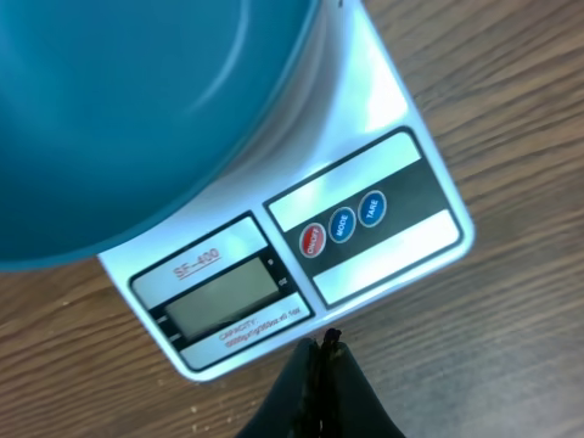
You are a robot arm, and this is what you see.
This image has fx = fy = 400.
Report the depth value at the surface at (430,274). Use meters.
about 0.180m
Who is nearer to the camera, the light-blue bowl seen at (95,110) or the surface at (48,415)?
the light-blue bowl seen at (95,110)
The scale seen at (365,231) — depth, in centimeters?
about 16.4cm
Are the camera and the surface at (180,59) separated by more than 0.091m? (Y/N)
Y
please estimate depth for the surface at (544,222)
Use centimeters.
about 16.7cm
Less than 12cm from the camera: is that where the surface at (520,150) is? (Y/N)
N
